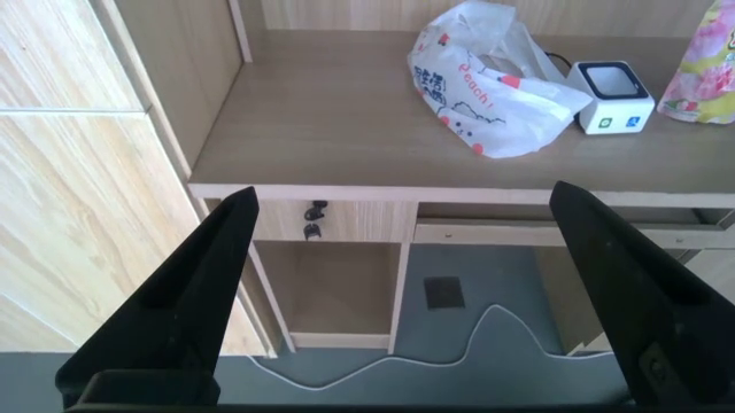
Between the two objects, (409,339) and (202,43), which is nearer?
(202,43)

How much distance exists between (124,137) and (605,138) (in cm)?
65.5

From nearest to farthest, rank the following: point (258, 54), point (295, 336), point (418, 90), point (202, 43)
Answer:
point (202, 43), point (418, 90), point (258, 54), point (295, 336)

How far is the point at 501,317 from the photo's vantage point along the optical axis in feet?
3.481

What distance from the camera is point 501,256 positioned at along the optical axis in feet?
3.833

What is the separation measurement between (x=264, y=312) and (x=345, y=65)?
21.37 inches

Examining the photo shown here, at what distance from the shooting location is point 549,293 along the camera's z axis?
3.545 feet

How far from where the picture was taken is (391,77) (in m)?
0.653

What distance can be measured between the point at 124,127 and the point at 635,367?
0.497 m

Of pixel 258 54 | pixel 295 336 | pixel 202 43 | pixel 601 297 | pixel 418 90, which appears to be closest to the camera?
pixel 601 297

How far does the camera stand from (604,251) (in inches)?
3.86

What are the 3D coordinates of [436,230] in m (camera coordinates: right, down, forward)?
(0.106, 0.021, 0.583)

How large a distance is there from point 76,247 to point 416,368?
2.573ft

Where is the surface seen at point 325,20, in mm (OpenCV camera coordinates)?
(-84, -388, 740)

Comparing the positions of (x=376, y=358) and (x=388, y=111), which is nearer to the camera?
(x=388, y=111)

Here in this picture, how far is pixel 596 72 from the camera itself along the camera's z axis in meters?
0.573

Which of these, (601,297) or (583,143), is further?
(583,143)

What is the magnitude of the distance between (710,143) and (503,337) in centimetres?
65.4

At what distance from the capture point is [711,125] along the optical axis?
59.9 cm

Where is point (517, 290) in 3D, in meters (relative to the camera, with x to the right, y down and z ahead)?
(0.436, 0.216, 1.105)

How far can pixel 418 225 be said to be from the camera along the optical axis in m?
0.574

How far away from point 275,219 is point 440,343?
66.2 centimetres

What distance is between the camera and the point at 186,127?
483mm
